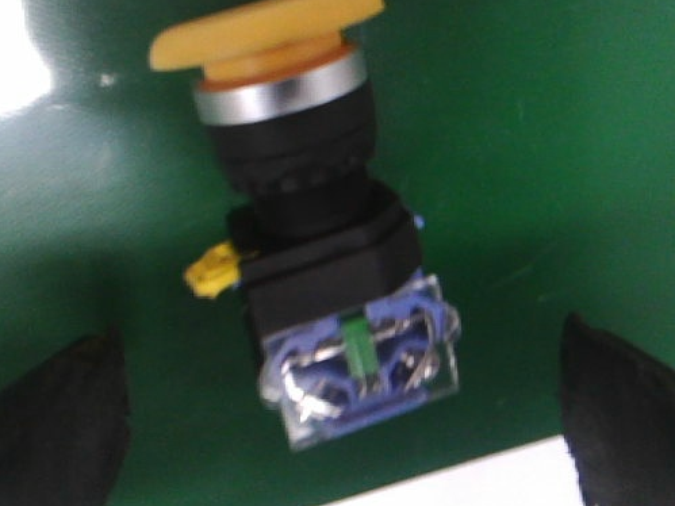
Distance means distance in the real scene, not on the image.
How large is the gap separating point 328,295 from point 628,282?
0.082 m

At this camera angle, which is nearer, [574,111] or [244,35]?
[244,35]

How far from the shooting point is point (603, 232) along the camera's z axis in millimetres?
145

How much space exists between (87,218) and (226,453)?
59 mm

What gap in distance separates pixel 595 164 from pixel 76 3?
104 mm

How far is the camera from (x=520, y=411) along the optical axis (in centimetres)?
15.8

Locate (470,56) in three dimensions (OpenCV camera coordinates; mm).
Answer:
(25, -37, 124)

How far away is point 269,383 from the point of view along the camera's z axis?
113 millimetres

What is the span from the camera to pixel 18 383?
0.288 ft

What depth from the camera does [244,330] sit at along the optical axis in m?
0.136

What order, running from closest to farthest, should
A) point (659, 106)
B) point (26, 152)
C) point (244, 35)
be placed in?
1. point (244, 35)
2. point (26, 152)
3. point (659, 106)

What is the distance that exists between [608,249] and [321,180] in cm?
8.0

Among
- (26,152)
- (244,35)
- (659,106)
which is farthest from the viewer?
(659,106)

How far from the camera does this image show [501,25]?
0.404ft

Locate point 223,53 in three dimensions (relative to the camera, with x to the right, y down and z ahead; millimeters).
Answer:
(-15, -27, 90)

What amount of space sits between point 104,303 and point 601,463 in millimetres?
90

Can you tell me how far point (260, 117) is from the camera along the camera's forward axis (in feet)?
0.302

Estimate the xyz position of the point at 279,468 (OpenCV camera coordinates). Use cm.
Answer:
(-1.3, 4.8, 15.0)

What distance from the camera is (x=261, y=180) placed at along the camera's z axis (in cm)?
9.7

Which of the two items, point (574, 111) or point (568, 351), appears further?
point (574, 111)

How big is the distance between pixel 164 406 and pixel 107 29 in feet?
0.244

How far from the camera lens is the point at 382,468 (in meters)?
0.155

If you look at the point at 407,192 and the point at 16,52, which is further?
the point at 407,192
